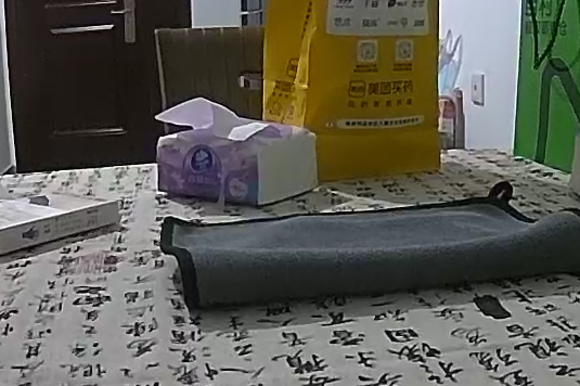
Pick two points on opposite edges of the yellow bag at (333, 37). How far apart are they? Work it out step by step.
Real size ≈ 19.2 cm
Endpoints: (265, 37), (438, 37)
Apparent size = 438 - 265 = 173 px
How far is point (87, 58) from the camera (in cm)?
477.4
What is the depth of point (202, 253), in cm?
49.2
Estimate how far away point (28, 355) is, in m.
0.434
